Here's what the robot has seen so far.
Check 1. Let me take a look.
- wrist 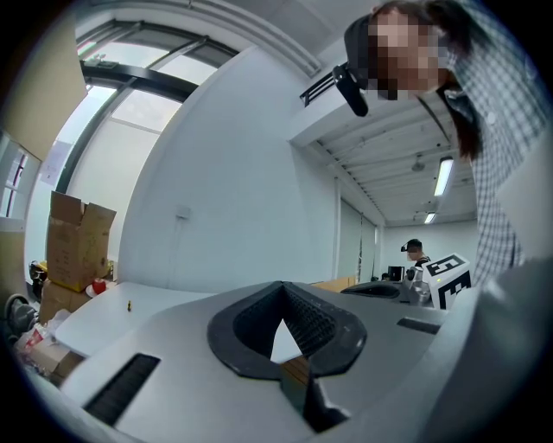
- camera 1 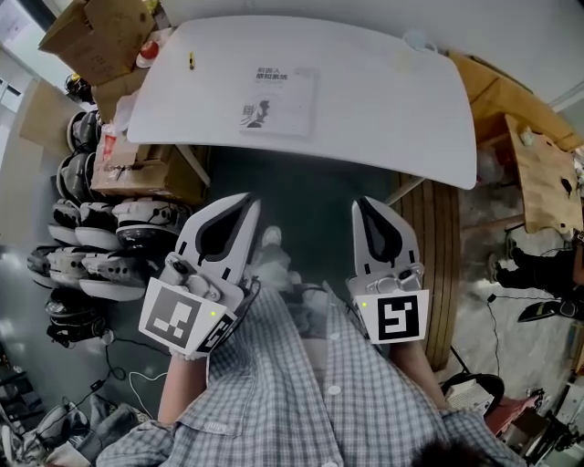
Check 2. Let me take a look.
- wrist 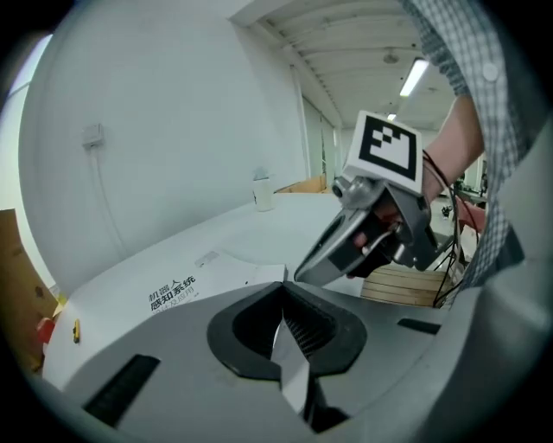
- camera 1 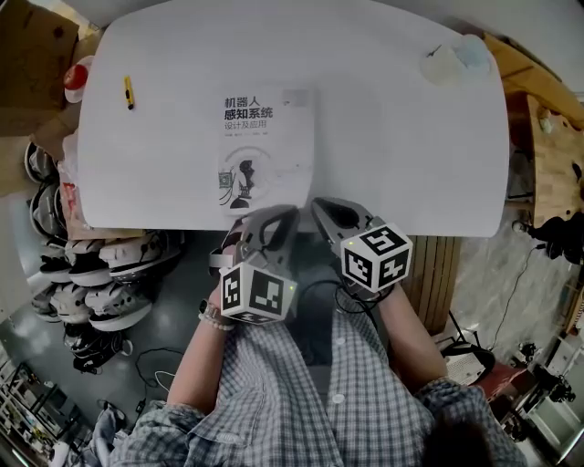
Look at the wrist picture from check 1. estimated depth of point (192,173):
81.2 cm
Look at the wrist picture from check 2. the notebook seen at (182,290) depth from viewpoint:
18.1 cm
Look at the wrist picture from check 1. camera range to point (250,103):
115.7 cm
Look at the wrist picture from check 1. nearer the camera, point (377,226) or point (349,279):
point (349,279)
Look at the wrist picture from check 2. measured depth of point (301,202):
59.9 cm
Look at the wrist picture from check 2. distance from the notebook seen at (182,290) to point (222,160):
72.0 cm
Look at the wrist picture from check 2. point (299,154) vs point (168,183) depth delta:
105.1 cm
